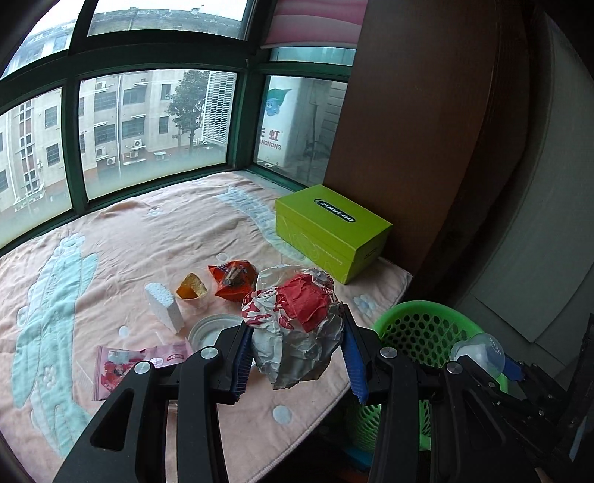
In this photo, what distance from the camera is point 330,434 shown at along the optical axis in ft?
1.107

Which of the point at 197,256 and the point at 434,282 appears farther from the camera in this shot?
the point at 434,282

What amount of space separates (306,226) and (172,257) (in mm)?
267

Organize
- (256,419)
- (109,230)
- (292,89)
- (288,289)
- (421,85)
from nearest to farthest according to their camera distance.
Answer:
(288,289) → (256,419) → (421,85) → (109,230) → (292,89)

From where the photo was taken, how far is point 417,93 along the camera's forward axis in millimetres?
336

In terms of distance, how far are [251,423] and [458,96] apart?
23.65 inches

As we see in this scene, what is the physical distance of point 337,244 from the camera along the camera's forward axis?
1.289 ft

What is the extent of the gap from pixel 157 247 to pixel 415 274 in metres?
0.567

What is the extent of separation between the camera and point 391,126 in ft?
1.310

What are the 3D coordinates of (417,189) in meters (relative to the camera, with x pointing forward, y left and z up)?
(0.413, -0.244, 0.108)

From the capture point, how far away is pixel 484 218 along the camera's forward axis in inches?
22.09

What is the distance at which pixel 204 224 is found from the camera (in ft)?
1.669

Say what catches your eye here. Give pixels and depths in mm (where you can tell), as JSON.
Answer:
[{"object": "pink quilted blanket", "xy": [121, 237], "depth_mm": 413}, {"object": "crumpled paper wrapper", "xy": [294, 323], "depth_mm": 87}, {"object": "brown wooden cabinet", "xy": [421, 122], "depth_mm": 356}, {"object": "green-framed bay window", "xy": [155, 122]}]

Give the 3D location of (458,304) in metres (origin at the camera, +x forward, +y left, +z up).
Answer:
(0.614, -0.547, -0.204)

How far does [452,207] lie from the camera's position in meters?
0.380

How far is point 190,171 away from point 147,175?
0.544ft

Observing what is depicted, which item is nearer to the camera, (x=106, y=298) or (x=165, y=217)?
(x=106, y=298)

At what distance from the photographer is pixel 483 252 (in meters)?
0.558
